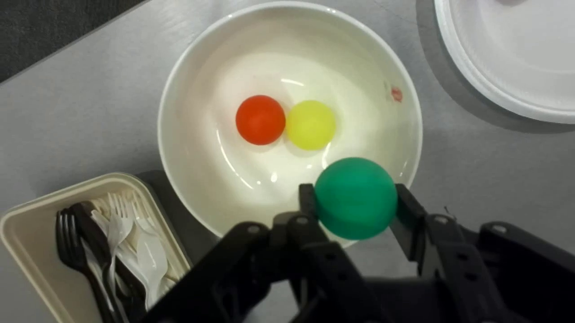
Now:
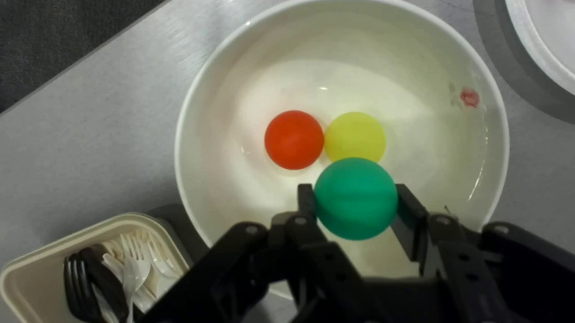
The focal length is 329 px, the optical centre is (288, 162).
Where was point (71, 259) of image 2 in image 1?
[62, 213]
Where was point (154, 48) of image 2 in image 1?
[147, 32]
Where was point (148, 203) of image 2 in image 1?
[134, 168]
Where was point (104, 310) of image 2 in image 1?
[90, 260]
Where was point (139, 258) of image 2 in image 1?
[123, 216]
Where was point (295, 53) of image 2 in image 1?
[265, 47]
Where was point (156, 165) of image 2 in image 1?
[142, 135]
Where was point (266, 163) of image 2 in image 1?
[236, 138]
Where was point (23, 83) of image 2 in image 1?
[17, 53]
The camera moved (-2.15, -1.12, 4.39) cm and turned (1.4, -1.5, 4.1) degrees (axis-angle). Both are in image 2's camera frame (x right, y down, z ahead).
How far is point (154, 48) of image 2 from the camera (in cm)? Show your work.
In image 1: (147, 32)
Lens distortion: small
With the camera's turn undone = (147, 32) rotated by (-1.4, 1.5, -4.1) degrees = (150, 52)
Disparity in x = 150 − 154 = -4 px, too small to triangulate
Depth by eye ≈ 24.3 cm
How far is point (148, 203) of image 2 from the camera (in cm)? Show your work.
In image 1: (134, 168)
Lens distortion: small
With the camera's turn undone = (134, 168) rotated by (-1.4, 1.5, -4.1) degrees = (145, 186)
Disparity in y = 186 − 203 = -17 px
Pixels from centre = 186 − 162 = 24 px
Depth = (focal length × move down − pixels from centre × move ahead) ÷ disparity = (329 × (-1.12) − 24 × 4.39) ÷ (-17) = (-368.48 − 105.36) ÷ (-17) = -473.84 ÷ (-17) = 27.9 cm
